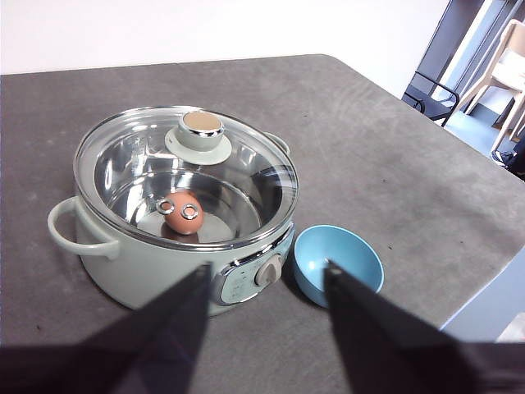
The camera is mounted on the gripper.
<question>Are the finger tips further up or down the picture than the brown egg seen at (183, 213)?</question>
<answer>The finger tips are further down in the picture.</answer>
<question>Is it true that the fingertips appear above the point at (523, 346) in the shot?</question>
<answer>Yes.</answer>
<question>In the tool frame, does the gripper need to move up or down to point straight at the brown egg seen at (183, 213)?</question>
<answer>Shift down.</answer>
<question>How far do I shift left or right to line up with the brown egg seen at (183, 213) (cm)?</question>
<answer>I'd say 9.9 cm to the left.</answer>
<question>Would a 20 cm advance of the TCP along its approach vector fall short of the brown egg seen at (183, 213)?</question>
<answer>yes</answer>
